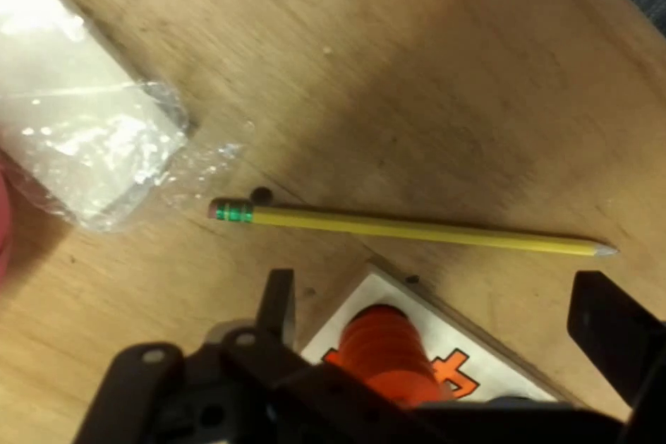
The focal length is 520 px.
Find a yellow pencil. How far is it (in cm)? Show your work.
Position in the image: (419, 230)
Endpoints: (209, 208), (617, 250)
Span in pixels = sqrt((617 - 209)^2 + (250 - 208)^2) = 410 px
Physical span: about 18.3 cm
Depth = focal length * physical span / span in pixels = 520 * 18.3 / 410 = 23.2 cm
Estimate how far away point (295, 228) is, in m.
0.223
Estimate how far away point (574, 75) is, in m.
0.210
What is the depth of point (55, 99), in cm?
17.4
